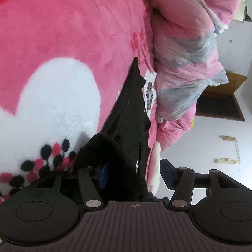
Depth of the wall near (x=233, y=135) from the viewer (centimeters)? Maybe 184.1 cm.
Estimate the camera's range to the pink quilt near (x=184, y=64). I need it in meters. Estimated at 0.477 m.
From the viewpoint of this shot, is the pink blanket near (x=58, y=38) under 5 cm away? No
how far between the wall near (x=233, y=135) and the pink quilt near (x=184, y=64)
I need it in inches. roughly 80.5 in
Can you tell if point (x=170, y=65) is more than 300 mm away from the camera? Yes
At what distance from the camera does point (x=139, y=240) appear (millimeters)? Maybe 41 mm.
